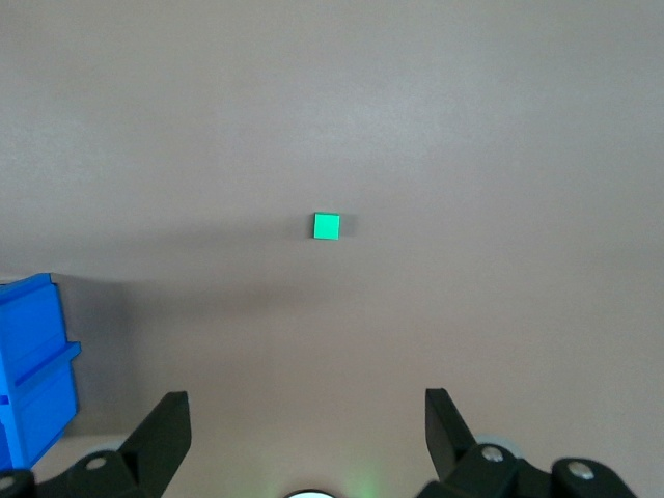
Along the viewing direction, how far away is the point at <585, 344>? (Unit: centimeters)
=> 66.2 cm
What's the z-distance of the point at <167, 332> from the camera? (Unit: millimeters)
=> 639 mm
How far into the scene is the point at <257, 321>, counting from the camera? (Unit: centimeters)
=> 63.9 cm
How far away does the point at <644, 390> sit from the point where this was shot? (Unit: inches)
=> 26.9 in
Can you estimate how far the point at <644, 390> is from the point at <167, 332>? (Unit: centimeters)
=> 80.7 cm
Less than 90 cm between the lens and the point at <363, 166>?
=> yes
